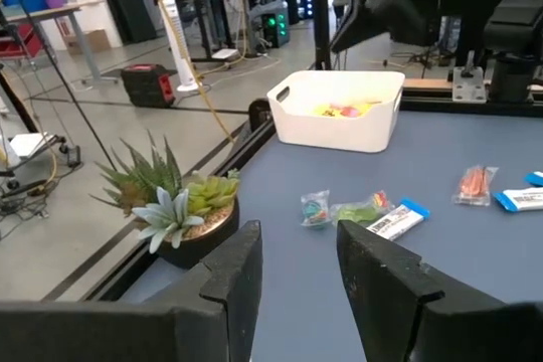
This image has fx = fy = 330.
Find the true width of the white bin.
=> That'd be about 18.6 centimetres.
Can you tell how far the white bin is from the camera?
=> Approximately 58.8 centimetres.
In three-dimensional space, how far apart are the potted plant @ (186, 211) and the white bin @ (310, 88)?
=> roughly 38.6 centimetres
